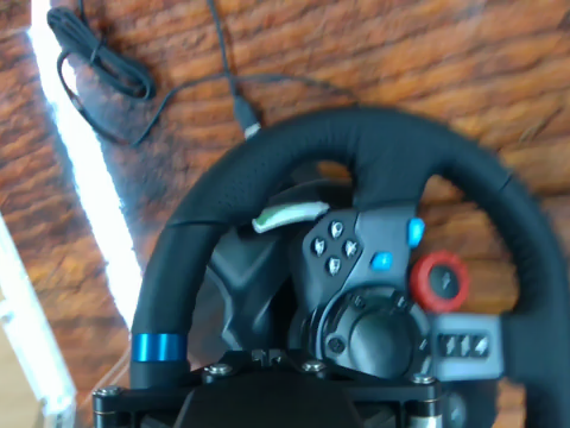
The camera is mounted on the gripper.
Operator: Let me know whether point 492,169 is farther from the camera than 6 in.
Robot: Yes.
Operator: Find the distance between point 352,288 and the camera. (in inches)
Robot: 12.3 in.
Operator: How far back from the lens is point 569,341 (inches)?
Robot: 13.5 in.
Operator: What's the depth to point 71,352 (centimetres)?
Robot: 60.1 cm.
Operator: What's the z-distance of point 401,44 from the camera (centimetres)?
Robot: 40.2 cm.
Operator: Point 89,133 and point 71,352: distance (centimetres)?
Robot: 26.1 cm.
